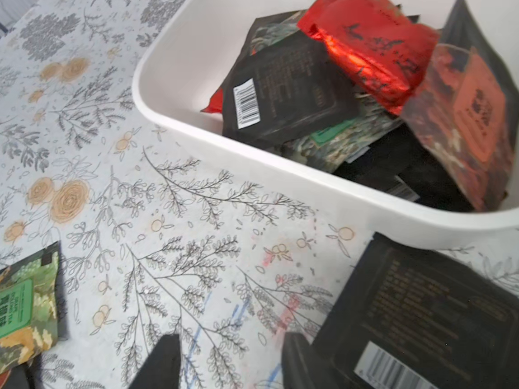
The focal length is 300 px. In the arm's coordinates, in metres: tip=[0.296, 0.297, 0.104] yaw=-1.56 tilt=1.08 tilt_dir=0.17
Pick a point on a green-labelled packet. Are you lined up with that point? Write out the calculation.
Green-labelled packet: at (8, 318)
Where the gripper would land if lowered vertically: (278, 369)
Gap right in the picture ≈ -0.187 m
Gap up in the picture ≈ 0.030 m
Picture right, in the arm's axes = (cos(yaw), sin(yaw)) = (cos(-1.56), sin(-1.56)) = (0.011, -1.000)
Picture up, in the arm's axes = (-sin(yaw), cos(yaw)) = (1.000, 0.011)
Move = gap right × picture right + gap up × picture up = -0.187 × (0.011, -1.000) + 0.030 × (1.000, 0.011) = (0.028, 0.187) m
Goal = tip + move = (0.296, 0.297) + (0.028, 0.187) = (0.324, 0.484) m
Length of the move = √(0.028² + 0.187²) = 0.189 m
Lined up (within 0.02 m)? 0.189 ≥ 0.02, so no
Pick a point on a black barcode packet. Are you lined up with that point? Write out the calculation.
Black barcode packet: at (425, 328)
Where the gripper would land if lowered vertically: (278, 369)
Gap right in the picture ≈ 0.074 m
Gap up in the picture ≈ 0.014 m
Picture right, in the arm's axes = (cos(yaw), sin(yaw)) = (cos(-1.56), sin(-1.56)) = (0.011, -1.000)
Picture up, in the arm's axes = (-sin(yaw), cos(yaw)) = (1.000, 0.011)
Move = gap right × picture right + gap up × picture up = 0.074 × (0.011, -1.000) + 0.014 × (1.000, 0.011) = (0.015, -0.074) m
Goal = tip + move = (0.296, 0.297) + (0.015, -0.074) = (0.311, 0.223) m
Length of the move = √(0.015² + (-0.074)²) = 0.076 m
Lined up (within 0.02 m)? 0.076 ≥ 0.02, so no
